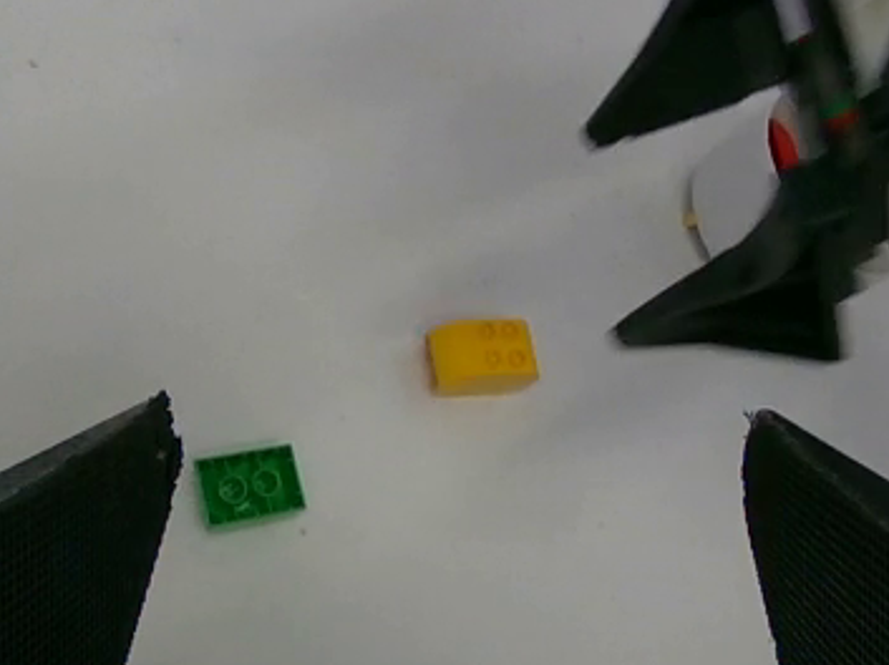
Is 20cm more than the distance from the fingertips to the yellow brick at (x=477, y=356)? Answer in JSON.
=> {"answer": false}
